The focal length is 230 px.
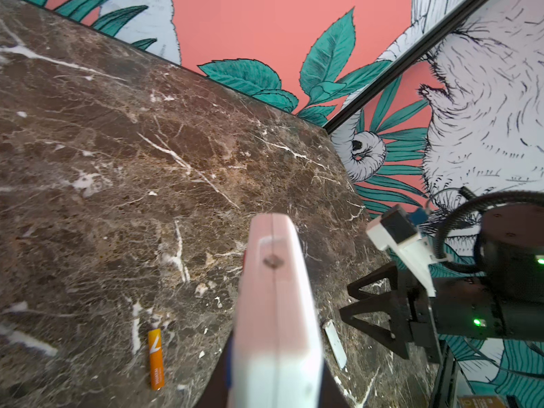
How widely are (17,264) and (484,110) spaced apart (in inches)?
35.97

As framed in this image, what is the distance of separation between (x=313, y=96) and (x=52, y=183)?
67.4 cm

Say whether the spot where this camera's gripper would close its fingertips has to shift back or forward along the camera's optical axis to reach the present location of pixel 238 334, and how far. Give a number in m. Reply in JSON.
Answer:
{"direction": "back", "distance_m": 0.037}

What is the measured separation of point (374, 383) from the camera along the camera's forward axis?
395 mm

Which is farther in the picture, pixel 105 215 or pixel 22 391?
pixel 105 215

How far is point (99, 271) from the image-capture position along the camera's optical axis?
0.689ft

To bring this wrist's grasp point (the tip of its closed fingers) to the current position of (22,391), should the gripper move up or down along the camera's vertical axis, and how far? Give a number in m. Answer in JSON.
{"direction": "down", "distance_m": 0.070}

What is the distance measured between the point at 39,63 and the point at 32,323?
0.263 meters

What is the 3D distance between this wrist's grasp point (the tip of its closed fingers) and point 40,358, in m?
0.188

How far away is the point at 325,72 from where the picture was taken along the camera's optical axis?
2.121 feet

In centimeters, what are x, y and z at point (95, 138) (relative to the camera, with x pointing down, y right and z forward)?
(-7.1, -20.4, 26.0)

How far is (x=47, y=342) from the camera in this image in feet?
0.561

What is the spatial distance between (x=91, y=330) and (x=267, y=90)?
0.592m

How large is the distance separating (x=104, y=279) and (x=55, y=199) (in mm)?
84

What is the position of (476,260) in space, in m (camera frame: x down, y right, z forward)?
(0.053, 0.204, 0.233)

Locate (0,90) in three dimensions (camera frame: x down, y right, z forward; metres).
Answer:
(-0.104, -0.266, 0.217)

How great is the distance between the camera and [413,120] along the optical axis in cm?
71.2

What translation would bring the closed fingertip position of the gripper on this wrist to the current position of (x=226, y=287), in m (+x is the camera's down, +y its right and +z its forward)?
(0.049, -0.055, 0.194)

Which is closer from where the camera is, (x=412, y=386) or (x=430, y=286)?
(x=412, y=386)

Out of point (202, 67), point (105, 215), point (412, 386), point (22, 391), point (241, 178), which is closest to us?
point (412, 386)

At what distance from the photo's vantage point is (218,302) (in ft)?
0.896

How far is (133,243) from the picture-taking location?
0.783 feet

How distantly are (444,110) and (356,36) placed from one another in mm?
329

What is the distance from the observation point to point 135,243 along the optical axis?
9.49 inches

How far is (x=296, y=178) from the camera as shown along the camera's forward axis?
531 millimetres

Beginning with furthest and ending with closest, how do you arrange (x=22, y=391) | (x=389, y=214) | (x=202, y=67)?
(x=202, y=67), (x=389, y=214), (x=22, y=391)

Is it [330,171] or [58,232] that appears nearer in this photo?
[58,232]
